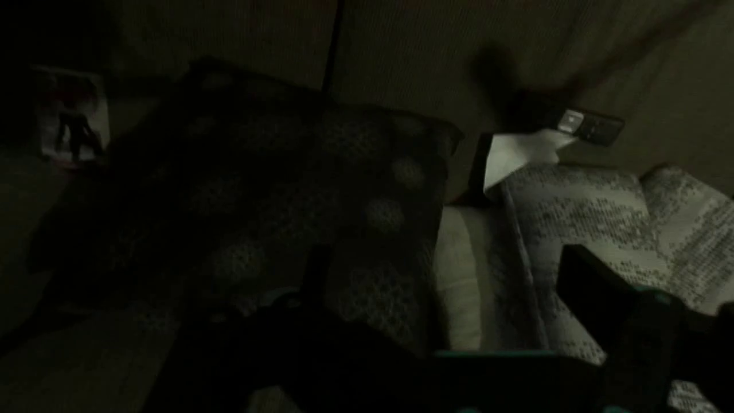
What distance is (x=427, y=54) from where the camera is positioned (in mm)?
692

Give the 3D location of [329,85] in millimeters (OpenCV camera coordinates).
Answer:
(-71, -218, 741)

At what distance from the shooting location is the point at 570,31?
66.4 cm

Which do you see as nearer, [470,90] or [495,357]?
[495,357]

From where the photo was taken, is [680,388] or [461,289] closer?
[680,388]

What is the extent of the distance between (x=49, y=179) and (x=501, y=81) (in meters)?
0.86

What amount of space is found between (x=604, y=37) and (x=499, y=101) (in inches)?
7.14

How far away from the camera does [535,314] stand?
577 mm

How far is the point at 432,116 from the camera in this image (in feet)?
2.45

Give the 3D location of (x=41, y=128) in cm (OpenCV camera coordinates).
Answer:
(-61.6, -15.1, 79.1)

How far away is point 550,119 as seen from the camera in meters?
0.72

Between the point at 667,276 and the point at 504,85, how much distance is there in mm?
385

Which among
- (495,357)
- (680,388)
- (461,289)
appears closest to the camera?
(495,357)

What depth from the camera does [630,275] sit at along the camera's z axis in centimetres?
58.3

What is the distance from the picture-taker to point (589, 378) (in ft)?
0.28

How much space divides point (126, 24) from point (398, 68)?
1.497 ft

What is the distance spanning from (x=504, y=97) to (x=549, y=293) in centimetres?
34.2

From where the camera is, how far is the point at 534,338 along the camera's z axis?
626mm

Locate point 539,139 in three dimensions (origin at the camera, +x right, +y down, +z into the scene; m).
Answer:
(0.306, -0.125, 0.759)

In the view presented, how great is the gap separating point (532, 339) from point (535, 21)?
48.8cm

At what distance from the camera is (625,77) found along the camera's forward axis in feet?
2.28

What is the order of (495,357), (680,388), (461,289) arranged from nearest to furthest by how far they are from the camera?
(495,357)
(680,388)
(461,289)

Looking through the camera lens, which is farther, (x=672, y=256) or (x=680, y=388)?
(x=672, y=256)
